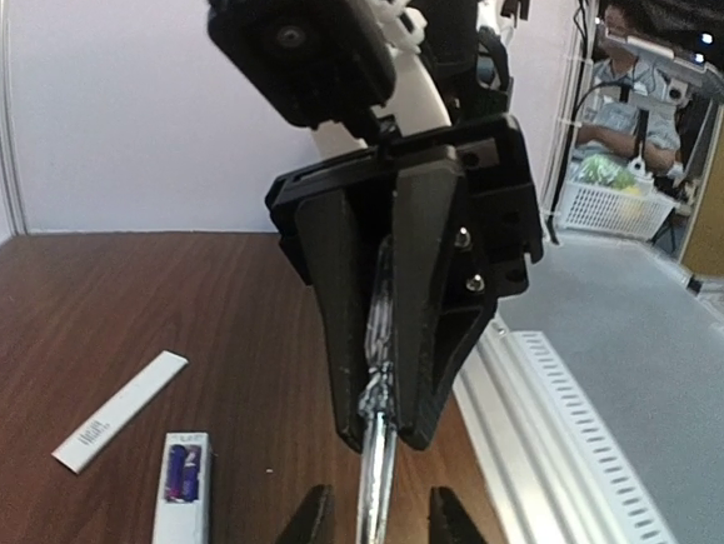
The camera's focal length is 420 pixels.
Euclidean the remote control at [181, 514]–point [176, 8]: 67.2 cm
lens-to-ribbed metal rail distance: 31.8 cm
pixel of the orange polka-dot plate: No orange polka-dot plate in this image
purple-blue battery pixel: [185, 474]
